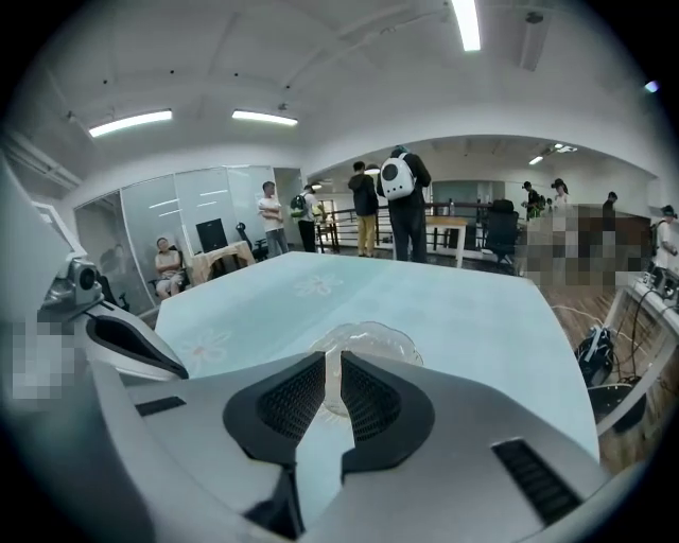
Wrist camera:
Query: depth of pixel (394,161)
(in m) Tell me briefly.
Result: Looks like 1.40 meters.
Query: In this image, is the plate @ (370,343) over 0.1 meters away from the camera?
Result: Yes.
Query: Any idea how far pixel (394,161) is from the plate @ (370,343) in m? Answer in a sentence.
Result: That's roughly 1.78 meters.
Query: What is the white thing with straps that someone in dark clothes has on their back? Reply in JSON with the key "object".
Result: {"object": "backpack"}
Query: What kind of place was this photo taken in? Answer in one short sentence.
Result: It was taken in a large indoor room with white walls and several people in it.
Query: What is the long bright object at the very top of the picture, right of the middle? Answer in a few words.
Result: A ceiling light
